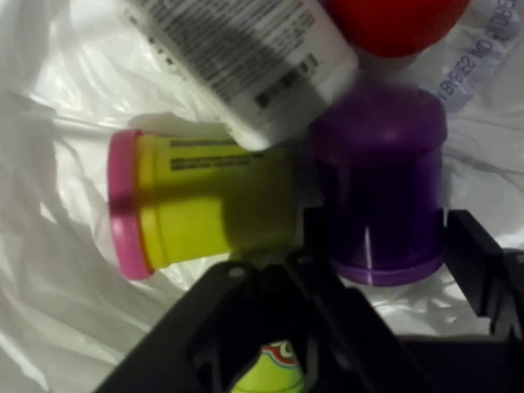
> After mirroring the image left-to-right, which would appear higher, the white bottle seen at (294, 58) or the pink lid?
the white bottle
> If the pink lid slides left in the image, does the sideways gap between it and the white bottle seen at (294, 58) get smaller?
no
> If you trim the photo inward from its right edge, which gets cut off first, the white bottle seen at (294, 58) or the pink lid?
the white bottle
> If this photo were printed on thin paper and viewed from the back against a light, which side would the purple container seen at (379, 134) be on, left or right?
left
